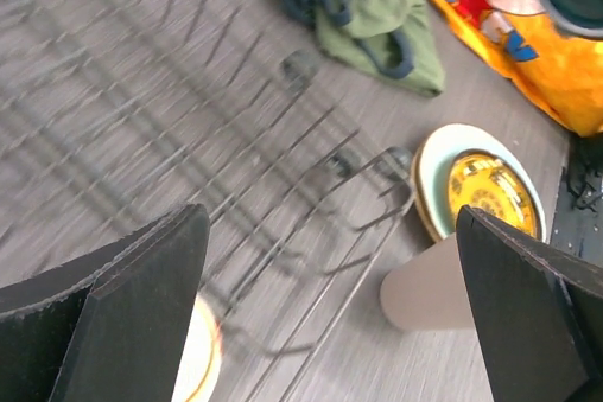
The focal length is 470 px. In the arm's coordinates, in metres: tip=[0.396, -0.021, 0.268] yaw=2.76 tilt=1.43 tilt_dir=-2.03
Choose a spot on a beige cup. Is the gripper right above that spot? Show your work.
Beige cup: at (424, 293)
Spot straight below the gripper: (168, 338)
Gap right in the picture ≈ 0.180 m
Gap up in the picture ≈ 0.037 m
Picture right, in the arm's axes = (cos(yaw), sin(yaw)) = (cos(2.76), sin(2.76)) = (-0.928, 0.372)
Picture up, in the arm's axes = (-sin(yaw), cos(yaw)) = (-0.372, -0.928)
Move = gap right × picture right + gap up × picture up = 0.180 × (-0.928, 0.372) + 0.037 × (-0.372, -0.928) = (-0.181, 0.033) m
Goal = tip + move = (0.396, -0.021) + (-0.181, 0.033) = (0.215, 0.012) m
Distance to move = √((-0.181)² + 0.033²) = 0.184 m
Lined up (within 0.02 m)? 0.184 ≥ 0.02, so no
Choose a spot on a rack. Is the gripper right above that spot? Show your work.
Rack: at (128, 94)
Spot straight below the gripper: (168, 338)
Gap right in the picture ≈ -0.070 m
Gap up in the picture ≈ 0.195 m
Picture right, in the arm's axes = (cos(yaw), sin(yaw)) = (cos(2.76), sin(2.76)) = (-0.928, 0.372)
Picture up, in the arm's axes = (-sin(yaw), cos(yaw)) = (-0.372, -0.928)
Move = gap right × picture right + gap up × picture up = -0.070 × (-0.928, 0.372) + 0.195 × (-0.372, -0.928) = (-0.008, -0.207) m
Goal = tip + move = (0.396, -0.021) + (-0.008, -0.207) = (0.388, -0.228) m
Distance to move = √((-0.008)² + (-0.207)²) = 0.207 m
Lined up (within 0.02 m)? 0.207 ≥ 0.02, so no
